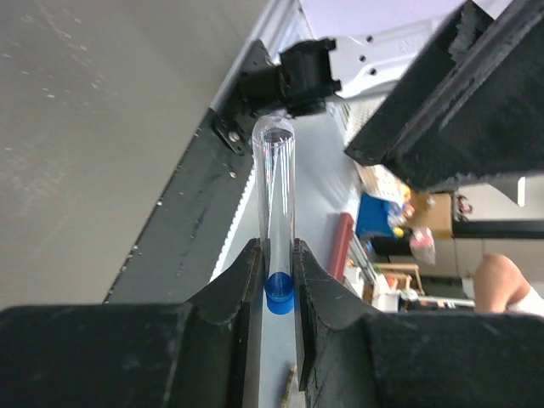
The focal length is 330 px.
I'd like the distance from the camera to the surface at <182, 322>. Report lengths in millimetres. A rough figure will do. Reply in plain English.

The surface at <182, 322> sits about 38 mm away.

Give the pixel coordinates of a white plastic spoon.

I don't see any white plastic spoon in this image.

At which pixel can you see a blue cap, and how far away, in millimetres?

<280, 294>, 118 mm

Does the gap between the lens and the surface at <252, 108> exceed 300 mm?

Yes

